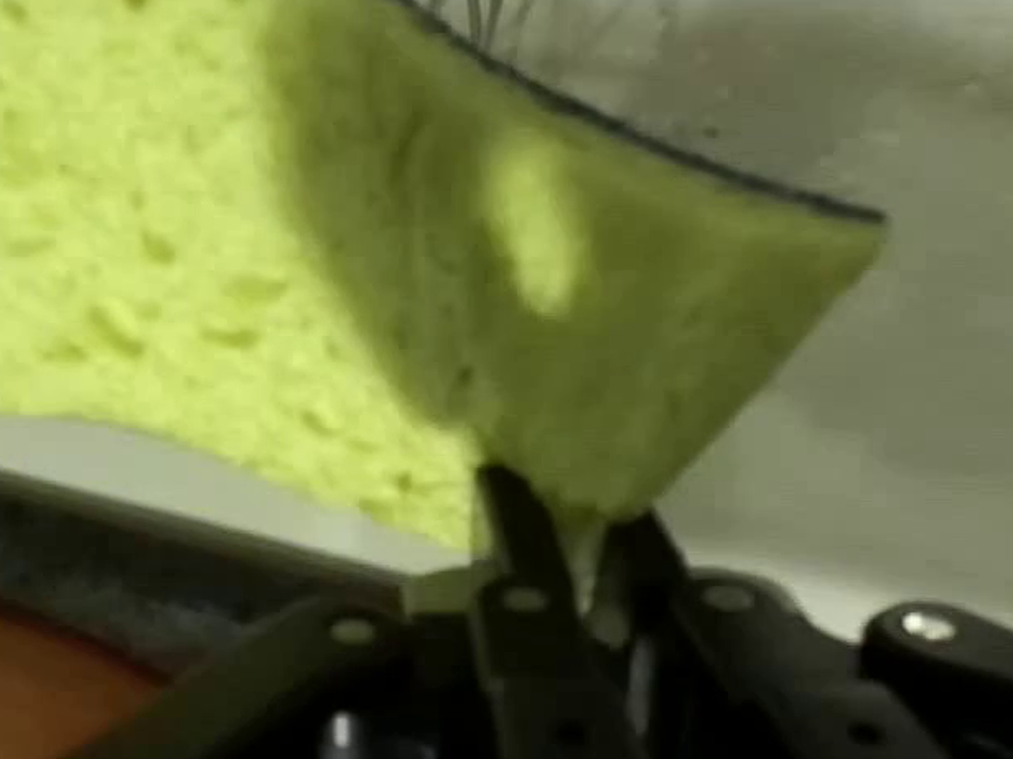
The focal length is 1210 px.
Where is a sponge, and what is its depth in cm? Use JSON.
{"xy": [308, 252], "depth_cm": 16.2}
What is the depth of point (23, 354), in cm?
18.7
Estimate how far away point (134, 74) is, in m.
0.157
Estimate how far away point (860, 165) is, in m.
0.292
